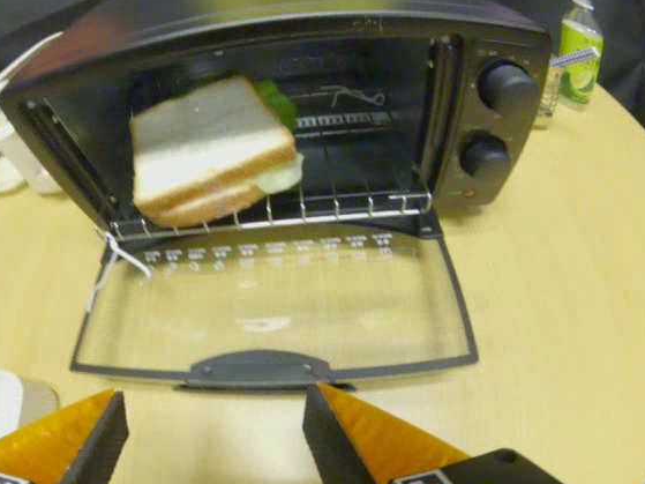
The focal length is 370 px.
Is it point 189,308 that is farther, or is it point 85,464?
point 189,308

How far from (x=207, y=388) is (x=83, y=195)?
18.4cm

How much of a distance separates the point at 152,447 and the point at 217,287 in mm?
151

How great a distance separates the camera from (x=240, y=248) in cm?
30.3

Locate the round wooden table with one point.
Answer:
(600,290)

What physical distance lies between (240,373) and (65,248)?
24.3 centimetres

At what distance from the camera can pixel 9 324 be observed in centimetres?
24.9

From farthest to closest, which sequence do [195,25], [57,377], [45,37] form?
[45,37] > [57,377] > [195,25]

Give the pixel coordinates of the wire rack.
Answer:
(346, 203)

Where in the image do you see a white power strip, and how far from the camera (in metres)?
(6, 140), 0.256 metres

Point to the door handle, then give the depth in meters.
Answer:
(260, 369), 0.225 meters

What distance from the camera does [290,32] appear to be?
0.155 metres

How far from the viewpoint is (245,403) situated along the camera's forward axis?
0.738 feet

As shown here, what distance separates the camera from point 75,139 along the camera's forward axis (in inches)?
7.95

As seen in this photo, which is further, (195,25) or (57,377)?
(57,377)

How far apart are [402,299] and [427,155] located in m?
0.120

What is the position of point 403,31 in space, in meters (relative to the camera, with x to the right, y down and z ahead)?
(0.051, -0.122, 0.160)

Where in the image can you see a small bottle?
[577,53]

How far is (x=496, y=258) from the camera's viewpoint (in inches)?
11.71

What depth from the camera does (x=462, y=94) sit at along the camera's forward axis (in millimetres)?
196

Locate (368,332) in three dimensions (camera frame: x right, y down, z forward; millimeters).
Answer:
(35, 72, 258)

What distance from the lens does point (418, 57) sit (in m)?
0.208

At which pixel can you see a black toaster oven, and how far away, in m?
(278, 36), 0.155 m
